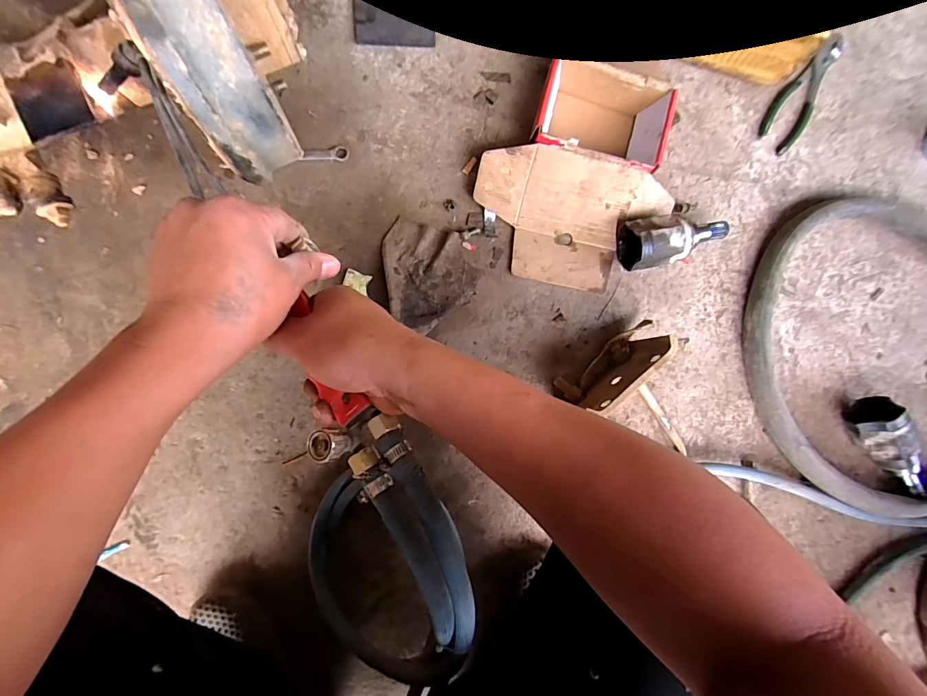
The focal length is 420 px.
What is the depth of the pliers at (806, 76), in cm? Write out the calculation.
Opposite edges: (844, 41), (775, 149)
True span across the line of sight ≈ 21.4 cm
Span in the image = √((844 − 775)² + (149 − 41)²) = 128 px
Distance = focal length × true span / span in the image = 420 × 21.4 / 128 = 70.2 cm
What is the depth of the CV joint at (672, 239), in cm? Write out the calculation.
Opposite edges: (615, 249), (729, 230)
True span across the line of sight ≈ 17.7 cm
Span in the image = √((729 − 615)² + (249 − 230)²) = 116 px
Distance = focal length × true span / span in the image = 420 × 17.7 / 116 = 64.1 cm
